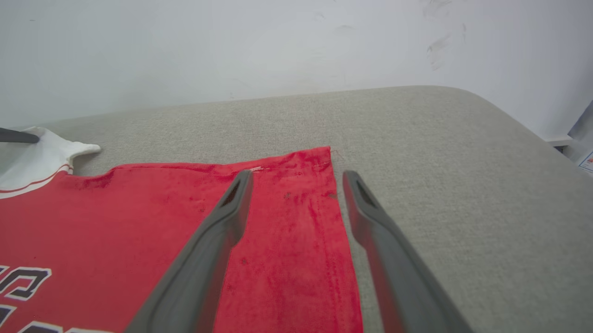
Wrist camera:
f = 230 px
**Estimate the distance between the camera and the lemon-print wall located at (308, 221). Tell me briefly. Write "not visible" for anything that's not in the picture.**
not visible

**Point to a pale wall. Write "not visible" for anything that's not in the picture.**
(278, 46)

**please estimate depth for the surface at (260, 226)
Tell me briefly.**
Looks like 17.9cm.

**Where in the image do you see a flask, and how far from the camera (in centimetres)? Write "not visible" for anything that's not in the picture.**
not visible

**Is the surface at (59, 197) in excess of 40cm from the lens?**
No

